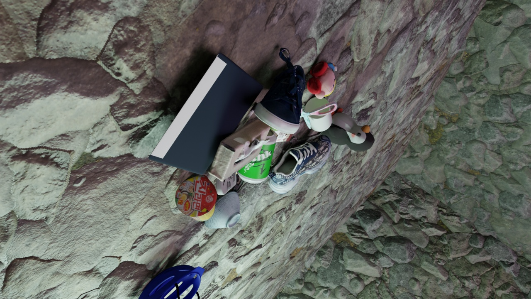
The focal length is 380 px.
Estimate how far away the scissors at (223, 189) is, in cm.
114.5
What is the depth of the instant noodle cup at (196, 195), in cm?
96.2
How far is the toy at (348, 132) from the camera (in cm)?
143.1
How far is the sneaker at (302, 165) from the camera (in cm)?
129.5
